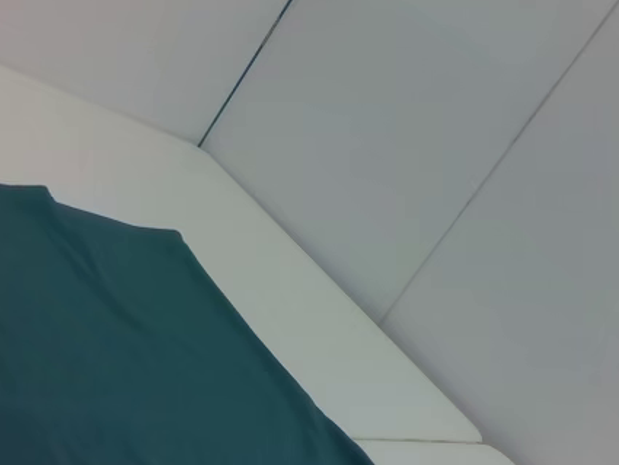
**Length of the straight line joining the surface at column 188, row 340 and the surface at column 85, row 398? (Unit: inches) Round it.**
around 6 inches

**What's the distance to the shirt at column 57, row 414 from the camera position? (Unit: inches) Round it.**
around 19 inches

**does the surface at column 542, row 215 exceed 30 inches in distance from the camera
Write 1 for yes and 0 for no.**
1

**Identify whichever of the surface at column 85, row 398 and the surface at column 188, row 340 lies farther from the camera.**
the surface at column 188, row 340

**whats closer to the camera the surface at column 16, row 233 or the surface at column 296, row 327**
the surface at column 16, row 233

**Could you estimate how far the surface at column 254, row 273 is from the camera? (Unit: inches) Round it.**
around 37 inches

**depth of the surface at column 430, row 16
(Unit: inches) Round it.**
around 43 inches

